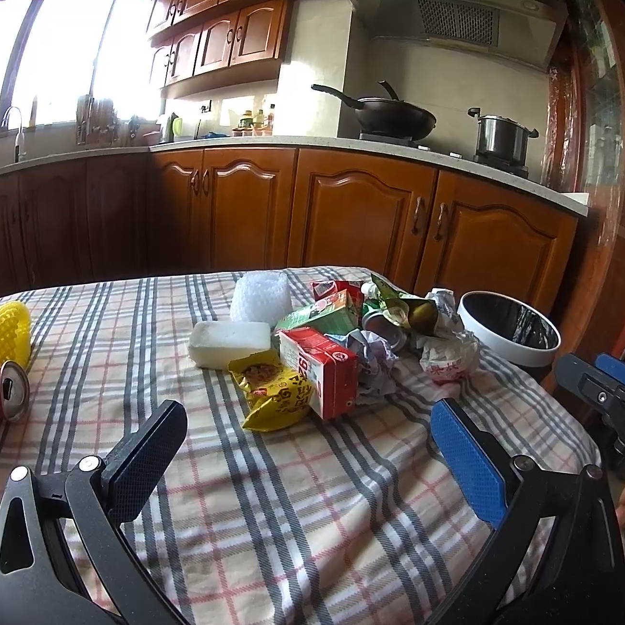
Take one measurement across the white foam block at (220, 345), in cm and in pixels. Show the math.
Physical span ~ 7.7 cm
Endpoints: (188, 345), (270, 345)
Span in the image = 270 - 188 = 82 px
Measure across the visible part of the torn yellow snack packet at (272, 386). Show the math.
Physical span ~ 6.4 cm
Endpoints: (264, 351), (282, 428)
Span in the image = sqrt((282 - 264)**2 + (428 - 351)**2) = 79 px
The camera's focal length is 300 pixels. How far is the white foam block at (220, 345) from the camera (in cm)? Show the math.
Depth = focal length * physical span / span in the image = 300 * 7.7 / 82 = 28.2 cm
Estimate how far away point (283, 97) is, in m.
1.094
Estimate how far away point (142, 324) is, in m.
0.326
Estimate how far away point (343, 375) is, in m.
0.211
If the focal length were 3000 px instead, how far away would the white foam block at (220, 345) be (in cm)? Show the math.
Depth = focal length * physical span / span in the image = 3000 * 7.7 / 82 = 281.7 cm
